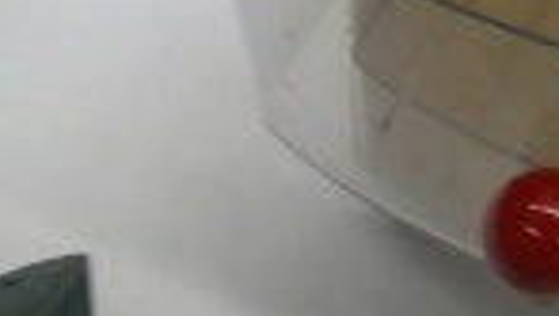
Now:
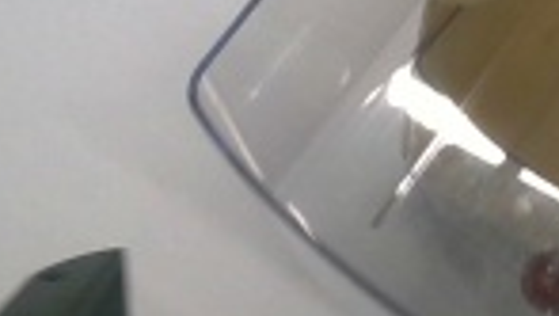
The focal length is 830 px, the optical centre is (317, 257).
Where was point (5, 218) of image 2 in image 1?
out of view
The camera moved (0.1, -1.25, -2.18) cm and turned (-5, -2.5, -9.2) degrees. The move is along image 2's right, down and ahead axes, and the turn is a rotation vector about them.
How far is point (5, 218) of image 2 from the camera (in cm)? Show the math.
Same point in image 1: out of view, so can't triangulate
Depth ≈ 29.2 cm
